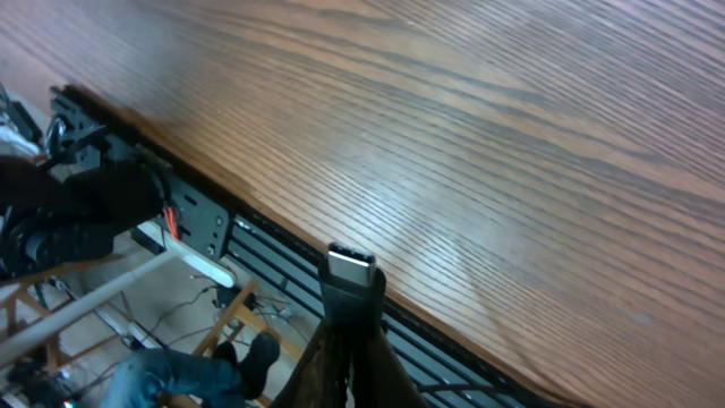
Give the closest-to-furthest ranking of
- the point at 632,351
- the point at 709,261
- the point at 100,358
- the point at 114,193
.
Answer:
1. the point at 709,261
2. the point at 632,351
3. the point at 114,193
4. the point at 100,358

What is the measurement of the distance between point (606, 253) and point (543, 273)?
4.3 centimetres

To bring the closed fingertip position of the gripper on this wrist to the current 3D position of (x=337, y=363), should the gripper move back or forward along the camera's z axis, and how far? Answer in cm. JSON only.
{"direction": "back", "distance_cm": 2.5}

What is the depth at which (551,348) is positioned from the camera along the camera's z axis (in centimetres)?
28.7

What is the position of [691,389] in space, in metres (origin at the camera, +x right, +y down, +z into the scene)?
(0.232, 0.131, 0.255)

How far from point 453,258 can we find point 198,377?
1091mm

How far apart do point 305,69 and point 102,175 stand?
0.198 metres

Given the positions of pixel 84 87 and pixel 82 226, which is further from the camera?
pixel 84 87

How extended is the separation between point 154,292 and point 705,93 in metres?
2.436

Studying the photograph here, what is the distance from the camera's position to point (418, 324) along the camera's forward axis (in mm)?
323

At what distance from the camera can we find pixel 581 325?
0.270m

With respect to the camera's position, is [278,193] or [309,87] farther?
[278,193]

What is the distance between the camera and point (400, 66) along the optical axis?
251 mm

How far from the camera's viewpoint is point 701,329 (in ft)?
0.779

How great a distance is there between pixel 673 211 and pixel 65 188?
0.417 m

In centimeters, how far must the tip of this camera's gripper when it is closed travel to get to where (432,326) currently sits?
25.0

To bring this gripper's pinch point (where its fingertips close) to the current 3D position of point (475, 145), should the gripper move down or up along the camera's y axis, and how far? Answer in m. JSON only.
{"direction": "up", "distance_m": 0.074}

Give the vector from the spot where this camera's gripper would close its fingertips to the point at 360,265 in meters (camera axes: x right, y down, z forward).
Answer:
(0.001, -0.021, -0.016)

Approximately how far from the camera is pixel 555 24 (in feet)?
0.679

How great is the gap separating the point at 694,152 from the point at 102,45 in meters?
0.484

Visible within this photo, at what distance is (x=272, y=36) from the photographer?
11.07 inches

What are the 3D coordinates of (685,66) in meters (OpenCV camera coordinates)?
(0.172, -0.072, 0.192)

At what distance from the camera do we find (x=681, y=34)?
0.188 m

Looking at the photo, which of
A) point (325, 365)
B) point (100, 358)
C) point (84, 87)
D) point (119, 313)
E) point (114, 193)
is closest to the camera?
point (325, 365)

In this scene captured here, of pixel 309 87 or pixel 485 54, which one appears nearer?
pixel 485 54

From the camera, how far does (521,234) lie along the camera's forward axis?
10.30 inches

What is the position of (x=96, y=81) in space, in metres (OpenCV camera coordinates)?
(-0.275, -0.127, 0.381)
